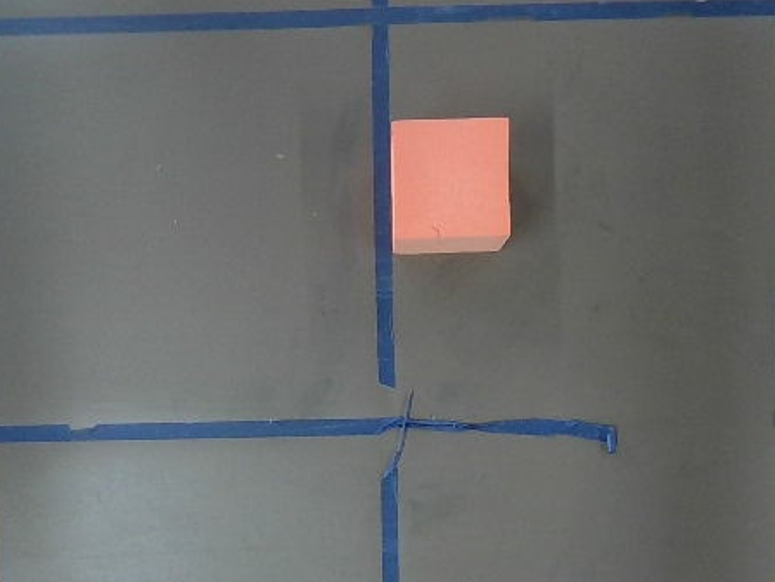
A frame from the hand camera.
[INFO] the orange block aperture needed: 6.1 cm
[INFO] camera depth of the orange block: 41.4 cm
